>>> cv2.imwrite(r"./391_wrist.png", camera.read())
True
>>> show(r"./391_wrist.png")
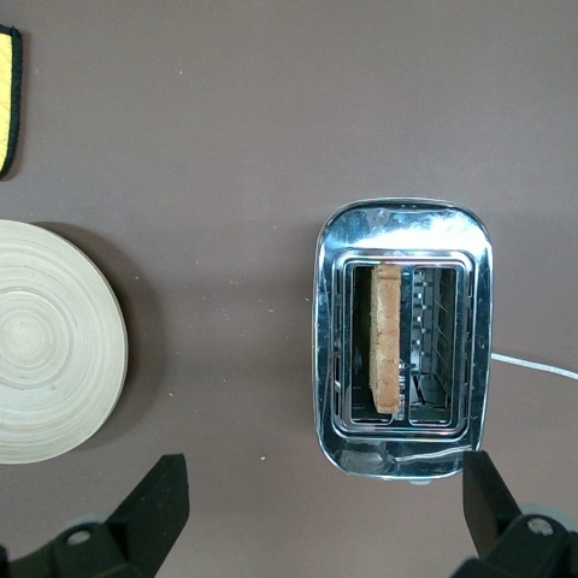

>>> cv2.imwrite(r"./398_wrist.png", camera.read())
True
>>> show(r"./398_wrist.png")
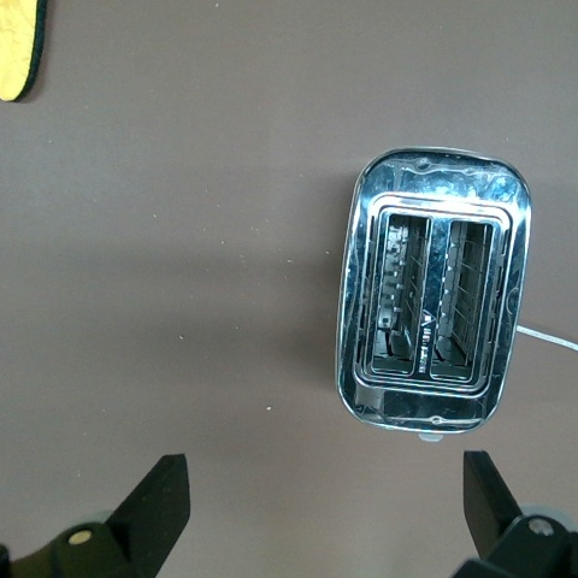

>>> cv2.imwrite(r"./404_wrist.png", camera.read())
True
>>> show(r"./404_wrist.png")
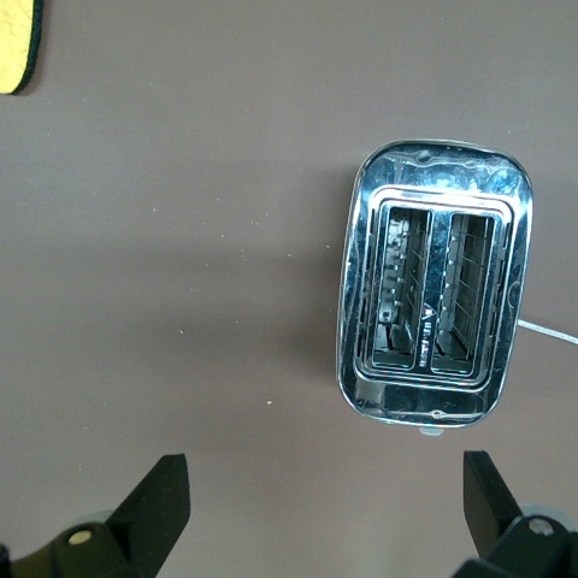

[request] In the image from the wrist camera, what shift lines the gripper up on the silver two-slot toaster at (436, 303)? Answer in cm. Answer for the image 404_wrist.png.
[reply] You'd go 8.1 cm right and 2.2 cm up.
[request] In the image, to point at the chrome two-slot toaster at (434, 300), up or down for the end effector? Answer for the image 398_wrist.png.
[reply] That's a move up.
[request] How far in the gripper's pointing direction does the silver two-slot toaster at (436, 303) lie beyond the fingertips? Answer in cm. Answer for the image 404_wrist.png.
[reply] 23.7 cm along the approach axis.
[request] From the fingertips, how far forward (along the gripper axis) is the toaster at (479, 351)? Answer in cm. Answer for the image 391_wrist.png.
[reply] Roughly 23.7 cm.
